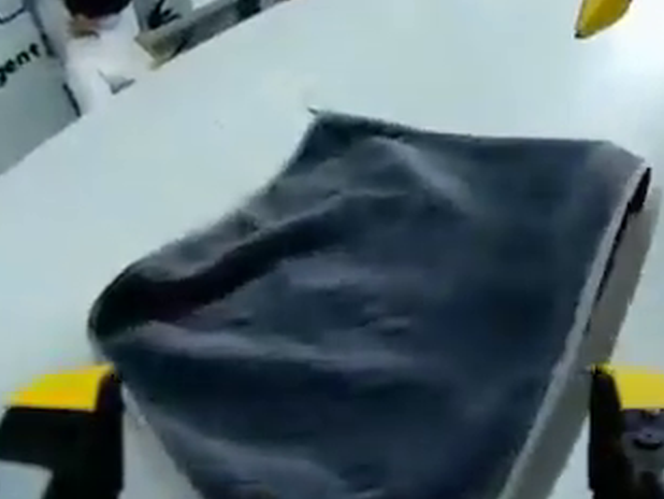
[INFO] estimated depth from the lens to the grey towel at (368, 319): 29 cm.
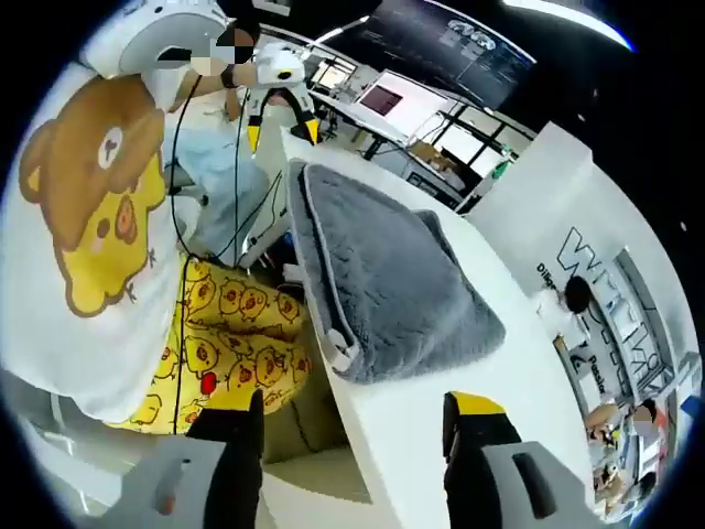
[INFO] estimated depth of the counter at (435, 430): 19 cm.
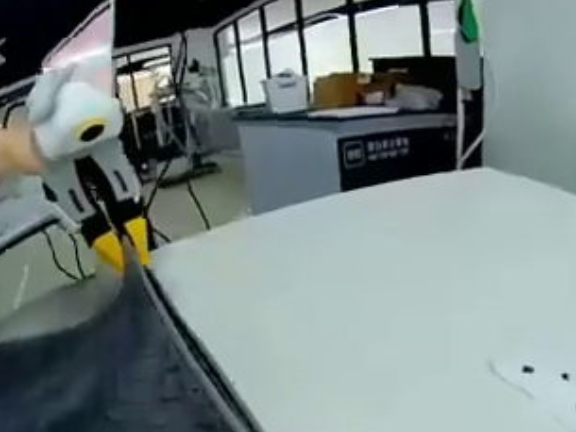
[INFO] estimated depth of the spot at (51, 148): 29 cm.
